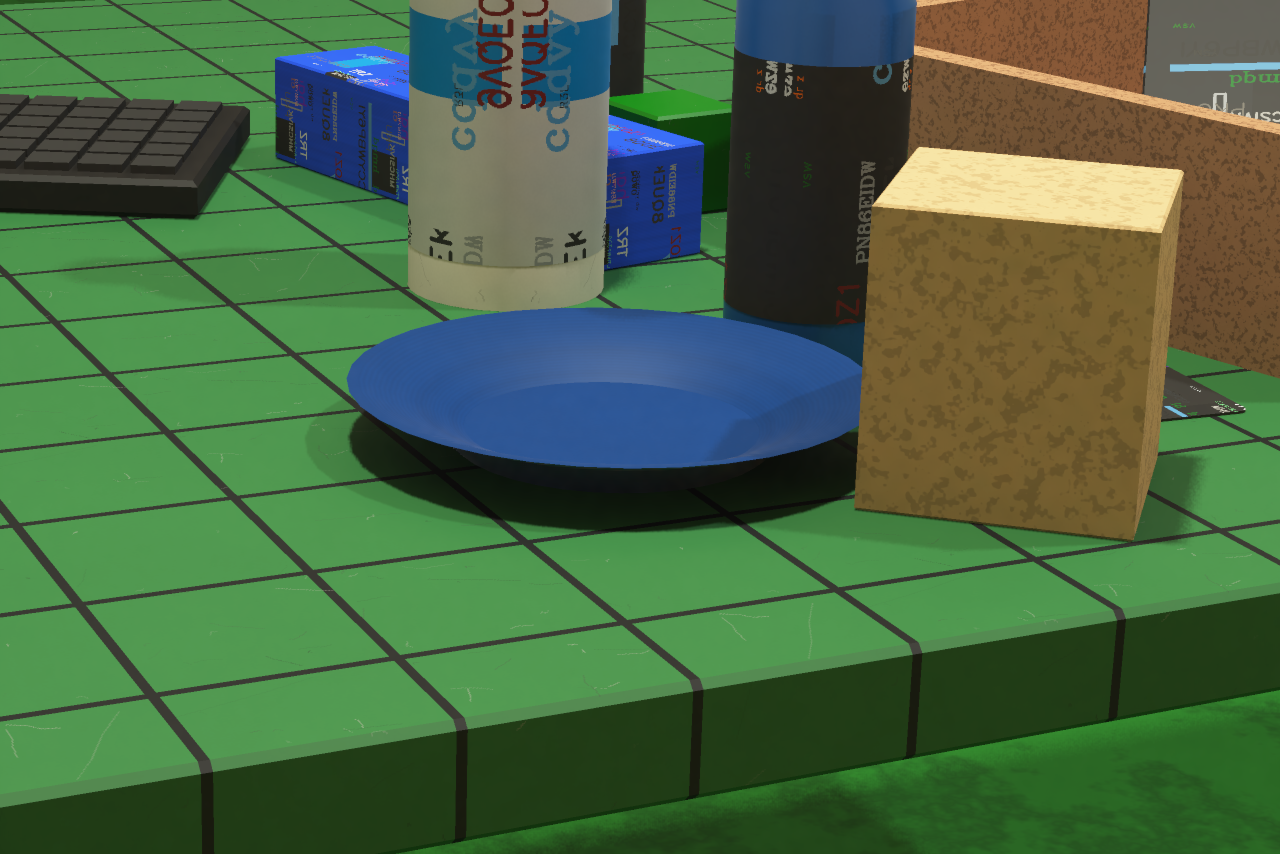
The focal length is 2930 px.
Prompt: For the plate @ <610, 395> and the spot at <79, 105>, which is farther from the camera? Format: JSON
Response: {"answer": "spot at <79, 105>"}

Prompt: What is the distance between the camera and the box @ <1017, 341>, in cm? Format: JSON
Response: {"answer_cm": 75}

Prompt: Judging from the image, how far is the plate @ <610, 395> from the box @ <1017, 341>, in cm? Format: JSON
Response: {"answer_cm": 15}

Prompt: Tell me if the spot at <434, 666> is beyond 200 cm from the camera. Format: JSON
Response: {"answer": false}

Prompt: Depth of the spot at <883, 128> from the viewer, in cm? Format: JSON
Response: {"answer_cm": 88}

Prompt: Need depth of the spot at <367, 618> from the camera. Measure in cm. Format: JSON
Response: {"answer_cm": 69}

